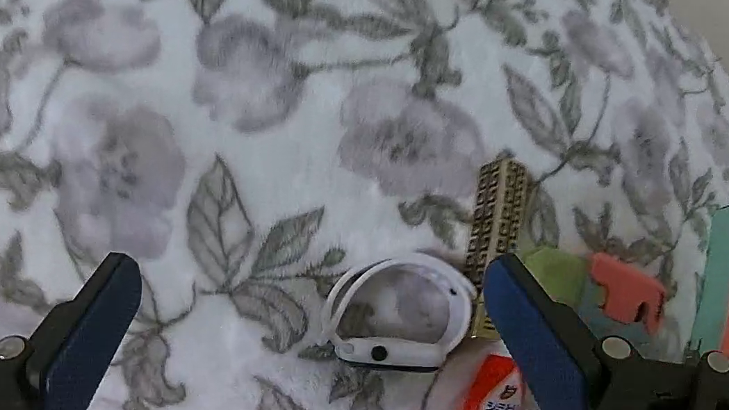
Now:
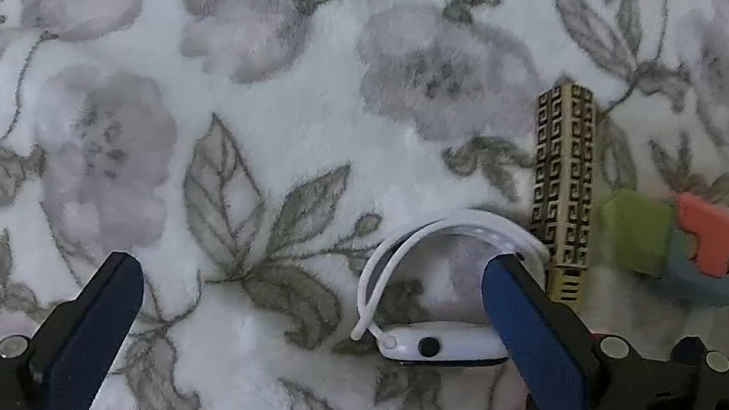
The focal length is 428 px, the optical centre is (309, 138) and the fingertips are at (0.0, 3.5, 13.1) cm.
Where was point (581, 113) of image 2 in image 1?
[514, 184]
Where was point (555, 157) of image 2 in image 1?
[489, 217]
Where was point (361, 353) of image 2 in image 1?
[321, 359]
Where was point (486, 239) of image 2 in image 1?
[426, 276]
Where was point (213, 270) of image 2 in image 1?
[206, 283]
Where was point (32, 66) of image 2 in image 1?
[56, 88]
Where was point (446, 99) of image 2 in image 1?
[406, 162]
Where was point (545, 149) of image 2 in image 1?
[482, 209]
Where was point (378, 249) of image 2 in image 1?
[343, 277]
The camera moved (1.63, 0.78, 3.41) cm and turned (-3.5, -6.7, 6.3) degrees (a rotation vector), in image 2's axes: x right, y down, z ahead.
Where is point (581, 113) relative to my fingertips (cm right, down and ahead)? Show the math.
Same point in image 1: (514, 184)
Lens distortion: too large to triangulate
Depth by eye ≈ 12.9 cm
Right of the camera ≈ 9.6 cm
Down from the camera ≈ -0.9 cm
Offset = (right, down, depth) − fingertips = (9.6, -0.9, 12.9) − (0.0, 3.5, 13.1) = (9.6, -4.4, -0.2) cm
Is that point where the fingertips would close? no
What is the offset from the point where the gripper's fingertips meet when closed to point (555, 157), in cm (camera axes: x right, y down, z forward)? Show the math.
Same point in image 1: (489, 217)
Lens distortion: too large to triangulate
Depth by eye ≈ 13.1 cm
Right of the camera ≈ 8.5 cm
Down from the camera ≈ 0.7 cm
Offset = (right, down, depth) − fingertips = (8.5, 0.7, 13.1) − (0.0, 3.5, 13.1) = (8.5, -2.8, 0.0) cm
Is that point where the fingertips would close? no
